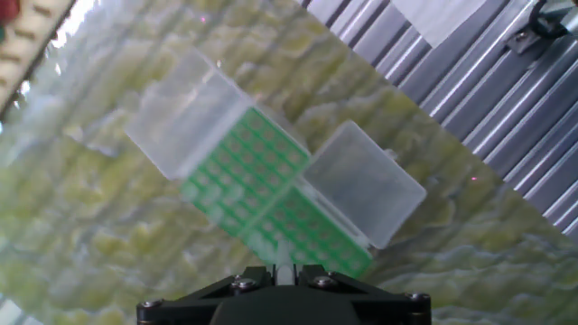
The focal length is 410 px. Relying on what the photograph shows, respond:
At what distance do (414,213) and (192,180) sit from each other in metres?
0.315

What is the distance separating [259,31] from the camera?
528mm

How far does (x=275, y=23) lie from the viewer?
1.726ft

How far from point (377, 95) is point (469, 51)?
0.128 metres

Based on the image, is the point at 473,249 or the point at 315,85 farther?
the point at 473,249

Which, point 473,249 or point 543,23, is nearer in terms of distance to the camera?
point 543,23

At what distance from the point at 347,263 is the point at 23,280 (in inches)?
19.13

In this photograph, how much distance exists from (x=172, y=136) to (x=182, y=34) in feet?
0.442

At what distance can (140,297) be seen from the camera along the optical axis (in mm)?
603

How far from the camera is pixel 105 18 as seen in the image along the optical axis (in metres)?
0.530

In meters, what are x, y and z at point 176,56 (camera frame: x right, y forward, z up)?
(-0.151, 0.537, 0.134)

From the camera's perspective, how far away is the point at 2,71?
53.5 centimetres

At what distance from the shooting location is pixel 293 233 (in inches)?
17.28

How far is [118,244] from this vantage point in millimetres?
588

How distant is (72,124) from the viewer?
557 millimetres

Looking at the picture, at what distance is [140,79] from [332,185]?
29.5 centimetres

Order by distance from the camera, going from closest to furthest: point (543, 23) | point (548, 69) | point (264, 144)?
point (264, 144) → point (543, 23) → point (548, 69)

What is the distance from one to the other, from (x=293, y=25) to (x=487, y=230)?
387 millimetres

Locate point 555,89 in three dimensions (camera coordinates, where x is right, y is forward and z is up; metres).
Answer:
(0.348, 0.539, 0.091)

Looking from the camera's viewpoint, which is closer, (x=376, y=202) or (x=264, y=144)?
(x=264, y=144)

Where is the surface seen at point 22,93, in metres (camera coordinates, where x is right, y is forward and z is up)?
(-0.363, 0.551, 0.088)

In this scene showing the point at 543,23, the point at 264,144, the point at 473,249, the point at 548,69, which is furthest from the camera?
the point at 473,249

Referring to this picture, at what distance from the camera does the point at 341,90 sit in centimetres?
54.1
